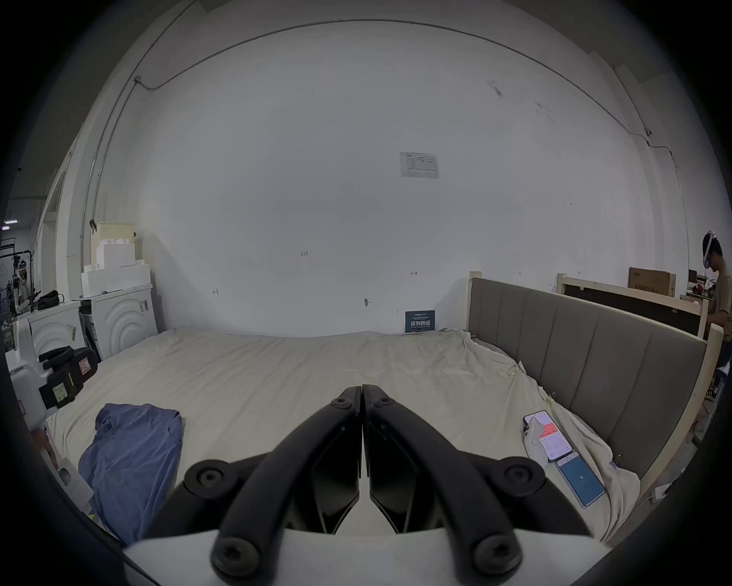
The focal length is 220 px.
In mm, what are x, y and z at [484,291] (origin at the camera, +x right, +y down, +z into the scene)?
(576, -11, 960)

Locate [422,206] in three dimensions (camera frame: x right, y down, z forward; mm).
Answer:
(318, -495, 1139)

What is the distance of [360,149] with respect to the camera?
3.552ft

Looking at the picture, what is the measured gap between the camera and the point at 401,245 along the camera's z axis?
1.18 metres

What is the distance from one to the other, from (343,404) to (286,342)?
108.8 cm

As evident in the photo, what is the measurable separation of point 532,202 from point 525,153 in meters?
0.38

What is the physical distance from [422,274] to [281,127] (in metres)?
1.29

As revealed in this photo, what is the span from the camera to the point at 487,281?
93.1 cm

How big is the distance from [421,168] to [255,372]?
4.360 feet

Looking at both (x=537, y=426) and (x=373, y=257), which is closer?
(x=537, y=426)

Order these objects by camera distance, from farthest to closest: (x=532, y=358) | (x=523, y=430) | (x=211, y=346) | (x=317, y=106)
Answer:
(x=317, y=106) → (x=211, y=346) → (x=532, y=358) → (x=523, y=430)

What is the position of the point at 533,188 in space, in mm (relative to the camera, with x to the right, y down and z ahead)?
(1176, -737, 1105)

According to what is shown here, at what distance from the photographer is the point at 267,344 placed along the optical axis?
40.65 inches

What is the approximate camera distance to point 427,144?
1.07m

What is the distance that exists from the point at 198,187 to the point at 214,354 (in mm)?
1147

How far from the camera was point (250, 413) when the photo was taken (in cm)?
50.0

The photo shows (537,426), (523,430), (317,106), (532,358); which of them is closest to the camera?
(537,426)

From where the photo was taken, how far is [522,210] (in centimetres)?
113.3

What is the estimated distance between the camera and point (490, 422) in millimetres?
433

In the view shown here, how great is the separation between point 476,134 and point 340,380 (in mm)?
1618

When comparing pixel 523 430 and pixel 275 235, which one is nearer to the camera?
pixel 523 430

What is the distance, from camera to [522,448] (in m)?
0.32

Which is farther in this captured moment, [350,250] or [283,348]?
[350,250]
